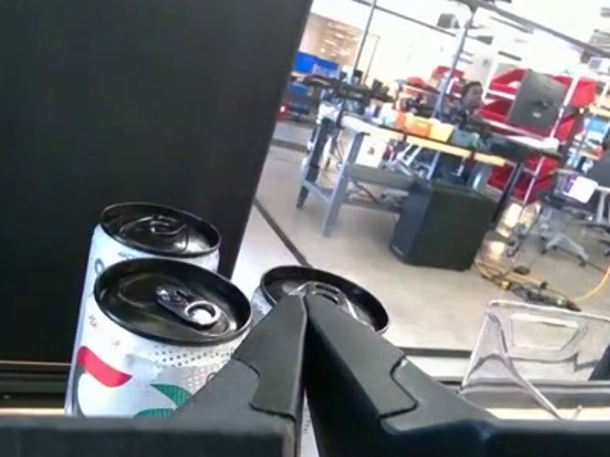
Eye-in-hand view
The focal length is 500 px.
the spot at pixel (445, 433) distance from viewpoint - 0.044 meters.
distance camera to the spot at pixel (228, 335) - 0.160 meters.
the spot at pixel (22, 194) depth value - 0.695 meters.
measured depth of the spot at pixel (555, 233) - 4.569 meters.
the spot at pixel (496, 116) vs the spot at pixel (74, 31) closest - The spot at pixel (74, 31).
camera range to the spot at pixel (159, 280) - 0.180 meters.
